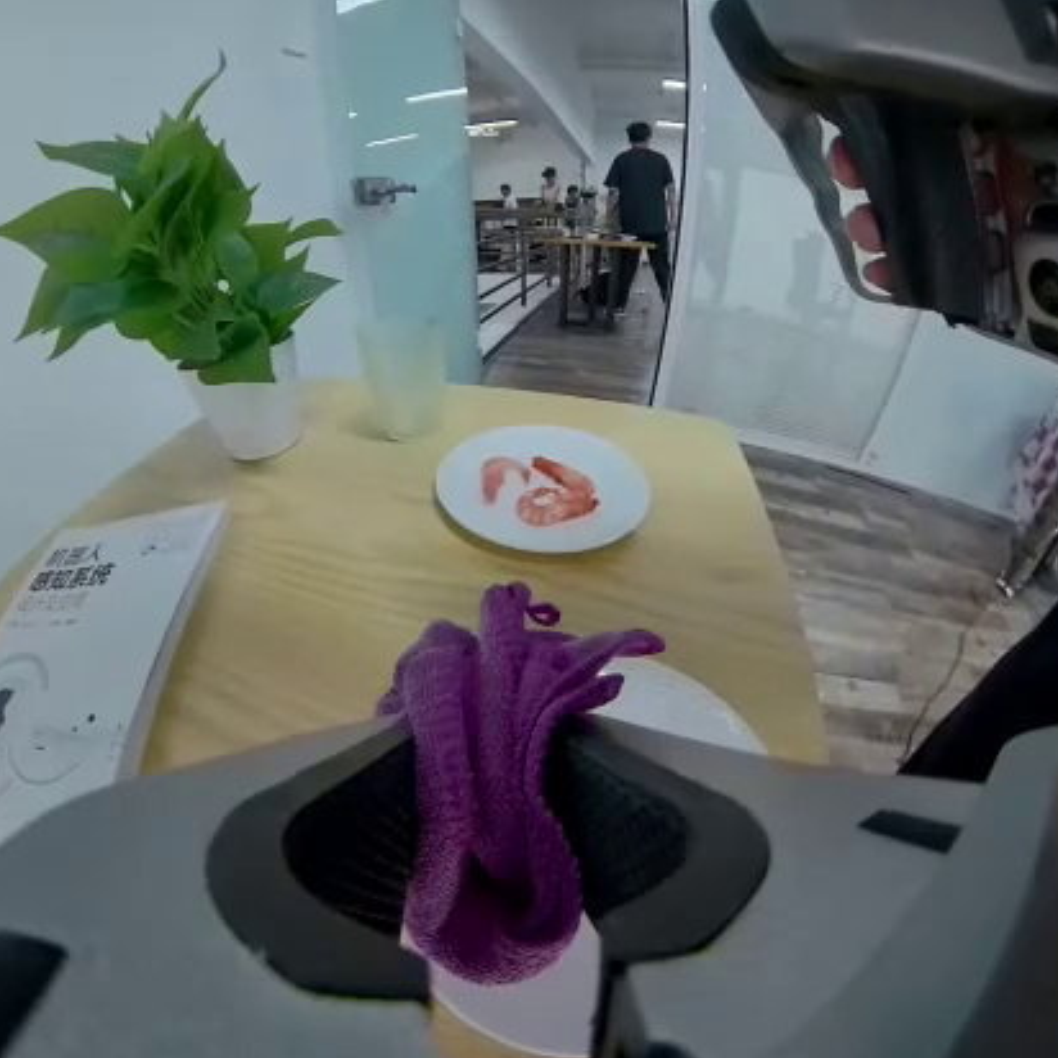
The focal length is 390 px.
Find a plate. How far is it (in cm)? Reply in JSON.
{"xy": [579, 453], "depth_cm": 29.7}
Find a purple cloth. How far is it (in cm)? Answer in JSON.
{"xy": [489, 792], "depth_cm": 8.3}
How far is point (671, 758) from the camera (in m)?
0.069
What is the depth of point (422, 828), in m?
0.082
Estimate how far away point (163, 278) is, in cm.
17.2
